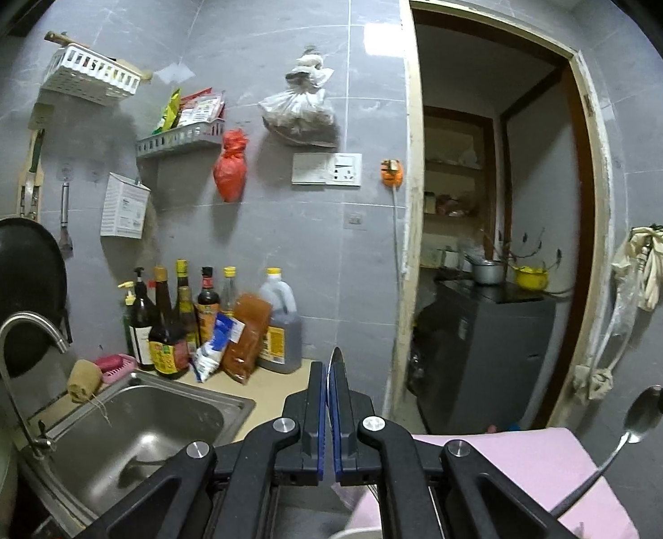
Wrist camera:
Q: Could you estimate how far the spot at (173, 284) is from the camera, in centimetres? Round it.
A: Approximately 76 centimetres
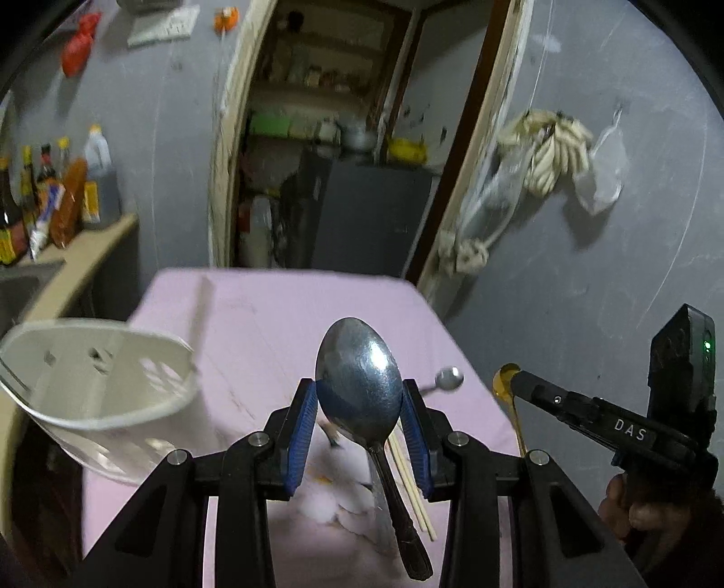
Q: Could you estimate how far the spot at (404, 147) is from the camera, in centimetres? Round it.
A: Approximately 110 centimetres
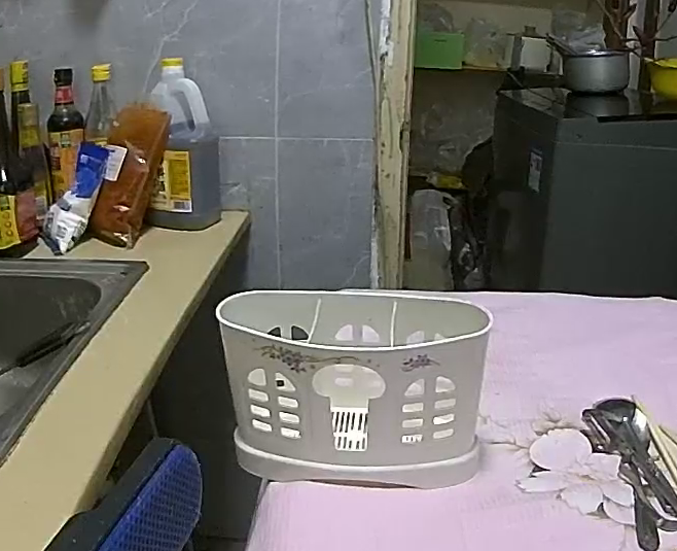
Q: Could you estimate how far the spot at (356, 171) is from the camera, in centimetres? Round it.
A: Approximately 100 centimetres
